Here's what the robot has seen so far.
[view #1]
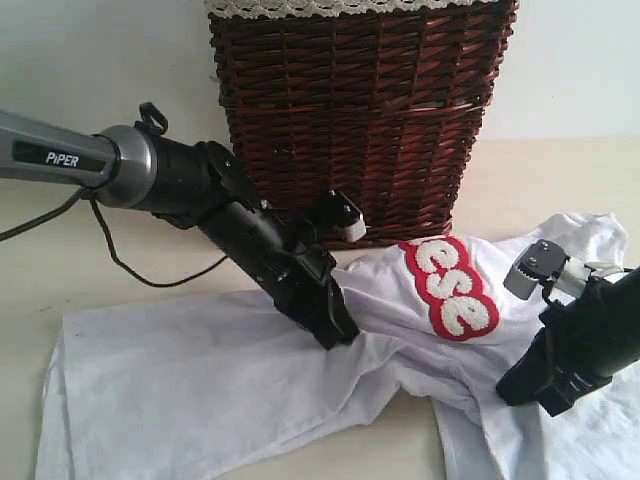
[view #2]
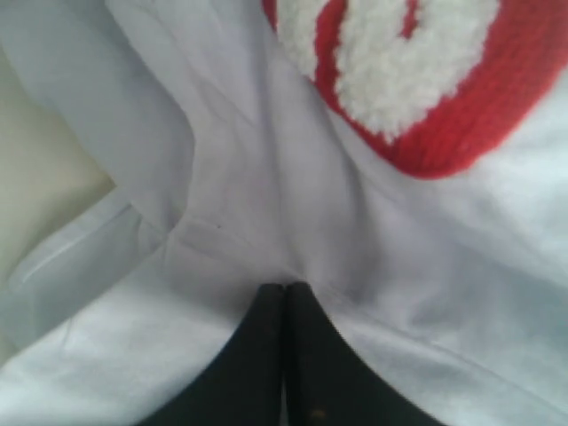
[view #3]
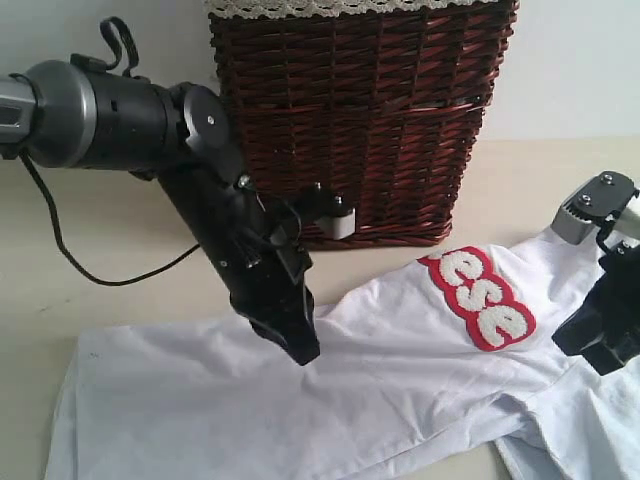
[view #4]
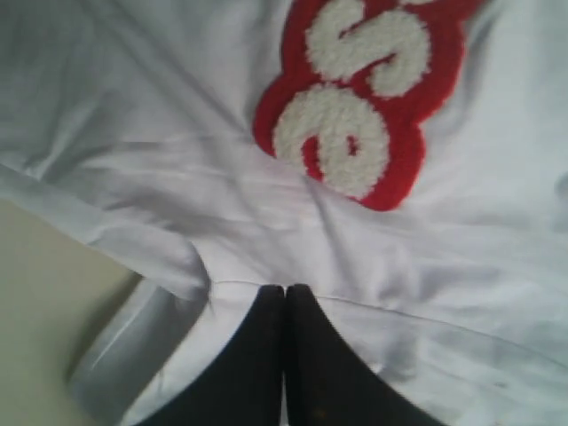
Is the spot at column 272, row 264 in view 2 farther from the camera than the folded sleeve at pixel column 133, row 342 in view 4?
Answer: No.
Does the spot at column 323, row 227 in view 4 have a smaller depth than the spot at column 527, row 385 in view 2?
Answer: No.
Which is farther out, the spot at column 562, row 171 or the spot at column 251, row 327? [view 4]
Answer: The spot at column 562, row 171.
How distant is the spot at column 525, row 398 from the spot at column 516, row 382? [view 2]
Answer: 0.4 centimeters.
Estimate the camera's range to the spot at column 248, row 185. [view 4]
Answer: 19.5 centimeters.
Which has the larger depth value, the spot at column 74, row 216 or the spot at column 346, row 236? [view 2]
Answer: The spot at column 74, row 216.
